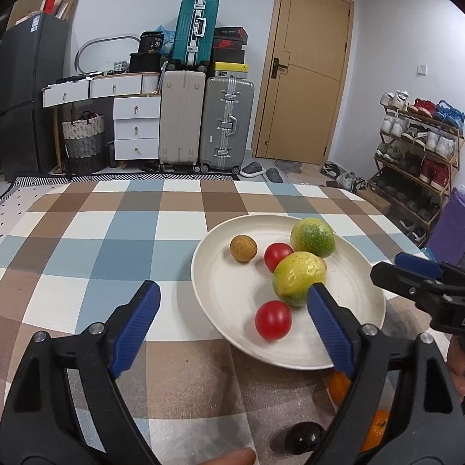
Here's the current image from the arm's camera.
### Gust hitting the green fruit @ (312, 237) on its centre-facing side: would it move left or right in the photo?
right

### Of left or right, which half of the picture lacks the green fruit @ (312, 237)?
left

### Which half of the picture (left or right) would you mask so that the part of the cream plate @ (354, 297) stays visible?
left

